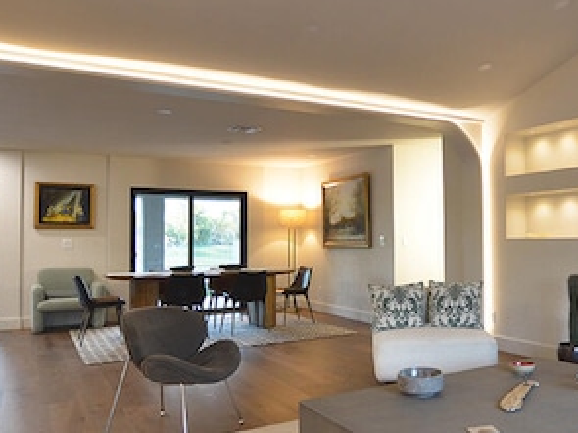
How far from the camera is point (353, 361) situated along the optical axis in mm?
5573

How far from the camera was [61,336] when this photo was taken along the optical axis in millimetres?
8179

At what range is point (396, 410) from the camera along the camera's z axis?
2618 millimetres

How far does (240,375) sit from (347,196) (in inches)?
172

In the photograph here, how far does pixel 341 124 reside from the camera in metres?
6.66

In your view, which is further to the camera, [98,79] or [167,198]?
[167,198]

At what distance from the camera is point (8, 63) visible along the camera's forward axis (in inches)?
179

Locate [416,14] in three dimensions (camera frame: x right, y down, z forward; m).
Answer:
(0.94, -1.47, 4.00)

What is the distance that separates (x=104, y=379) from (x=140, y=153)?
487 cm

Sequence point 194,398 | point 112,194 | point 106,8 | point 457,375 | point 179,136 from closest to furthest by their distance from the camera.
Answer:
point 457,375 < point 106,8 < point 194,398 < point 179,136 < point 112,194

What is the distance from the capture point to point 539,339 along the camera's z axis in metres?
5.06

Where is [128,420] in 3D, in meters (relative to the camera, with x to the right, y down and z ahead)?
(-1.02, 1.37, 4.12)

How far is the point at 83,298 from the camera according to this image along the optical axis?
767 centimetres

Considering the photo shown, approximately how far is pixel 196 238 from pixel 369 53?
254 inches

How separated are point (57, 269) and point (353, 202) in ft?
14.4

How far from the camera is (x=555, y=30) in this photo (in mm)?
4269

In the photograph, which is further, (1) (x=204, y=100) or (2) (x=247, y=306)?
(2) (x=247, y=306)

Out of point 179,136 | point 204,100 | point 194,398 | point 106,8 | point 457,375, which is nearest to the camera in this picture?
point 457,375

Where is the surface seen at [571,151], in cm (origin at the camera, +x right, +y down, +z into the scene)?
(277, -64, 510)

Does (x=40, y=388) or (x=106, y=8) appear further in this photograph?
(x=40, y=388)

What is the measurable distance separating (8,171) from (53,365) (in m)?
4.11

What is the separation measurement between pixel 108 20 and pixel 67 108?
272cm

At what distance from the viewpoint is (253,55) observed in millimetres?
4546
